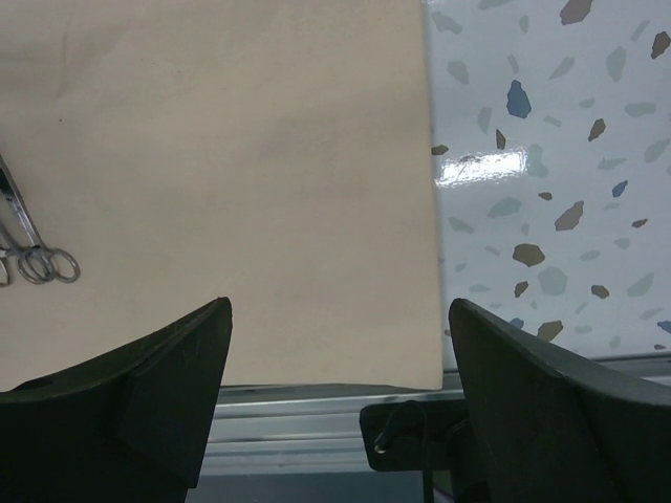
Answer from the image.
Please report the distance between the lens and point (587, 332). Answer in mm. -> 295 mm.
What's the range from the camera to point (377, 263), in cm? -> 28.7 cm.
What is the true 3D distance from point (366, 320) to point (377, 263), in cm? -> 4.8 cm.
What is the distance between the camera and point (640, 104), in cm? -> 22.9 cm.
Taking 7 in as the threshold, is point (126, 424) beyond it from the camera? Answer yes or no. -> No.
